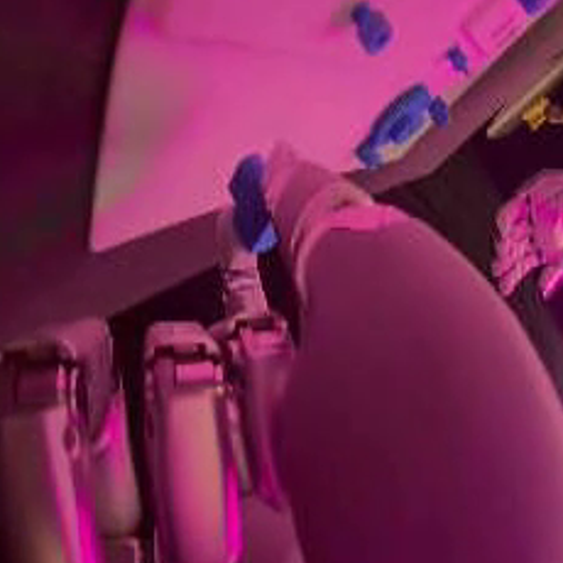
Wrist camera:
[request] distance point (214, 59) and point (219, 113)
[inches] Number only.
[reply] 1
[request] distance point (329, 138) and point (79, 108)
[inches] Number only.
[reply] 7
[request] distance point (118, 67) and point (30, 297)
[inches] Number only.
[reply] 5
[request] For this image, determine the depth of point (219, 113). [inches] Number only.
[reply] 6
